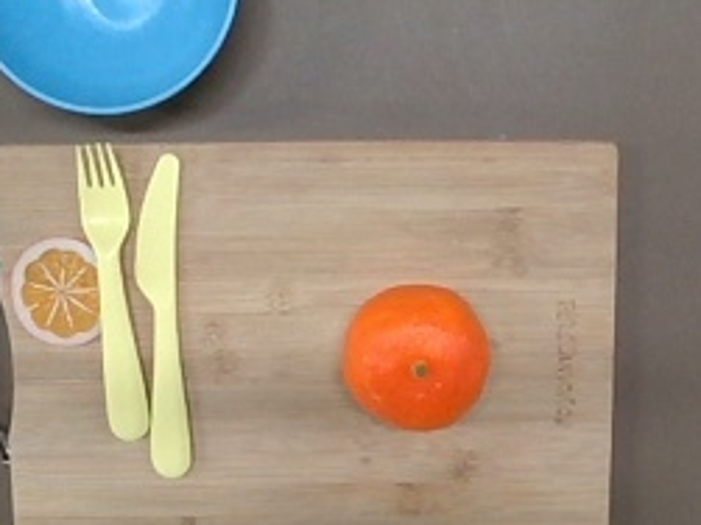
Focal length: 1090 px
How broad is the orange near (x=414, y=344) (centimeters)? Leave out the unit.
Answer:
7.2
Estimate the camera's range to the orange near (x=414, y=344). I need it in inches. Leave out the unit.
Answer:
20.6
